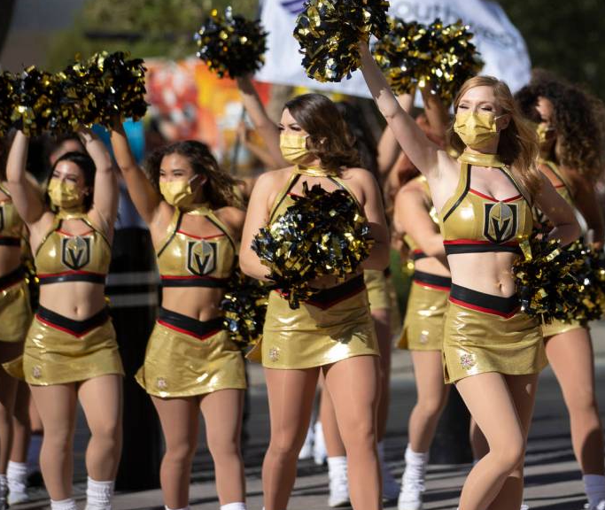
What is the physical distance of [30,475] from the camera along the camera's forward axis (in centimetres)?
1599

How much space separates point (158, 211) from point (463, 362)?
8.40 feet

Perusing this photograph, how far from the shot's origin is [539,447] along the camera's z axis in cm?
1823

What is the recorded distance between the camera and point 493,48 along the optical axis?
18898 mm

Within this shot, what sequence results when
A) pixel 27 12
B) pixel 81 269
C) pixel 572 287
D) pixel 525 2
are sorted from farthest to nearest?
pixel 27 12
pixel 525 2
pixel 81 269
pixel 572 287

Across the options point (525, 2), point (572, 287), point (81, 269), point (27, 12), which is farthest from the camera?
point (27, 12)

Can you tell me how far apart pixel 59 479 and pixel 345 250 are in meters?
2.49

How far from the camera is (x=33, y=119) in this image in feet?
41.0

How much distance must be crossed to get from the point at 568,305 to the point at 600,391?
12.7m

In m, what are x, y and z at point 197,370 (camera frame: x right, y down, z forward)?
(-0.47, 0.52, 12.08)

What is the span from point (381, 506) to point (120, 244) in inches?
195

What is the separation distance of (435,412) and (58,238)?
2.44 metres

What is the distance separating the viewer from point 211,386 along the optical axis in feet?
39.5

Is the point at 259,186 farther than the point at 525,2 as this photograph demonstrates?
No

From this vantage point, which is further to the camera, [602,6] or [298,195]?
[602,6]

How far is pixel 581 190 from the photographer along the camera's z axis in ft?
44.9

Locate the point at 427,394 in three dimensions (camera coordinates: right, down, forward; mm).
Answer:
(664, 741, 14277)

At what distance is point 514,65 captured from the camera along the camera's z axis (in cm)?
1879

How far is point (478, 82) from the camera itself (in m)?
11.0

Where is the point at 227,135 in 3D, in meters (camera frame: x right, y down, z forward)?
(-1.45, -2.30, 51.56)

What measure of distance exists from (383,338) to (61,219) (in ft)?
8.19

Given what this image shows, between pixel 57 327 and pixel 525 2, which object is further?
pixel 525 2

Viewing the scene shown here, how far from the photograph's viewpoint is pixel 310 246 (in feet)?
35.3
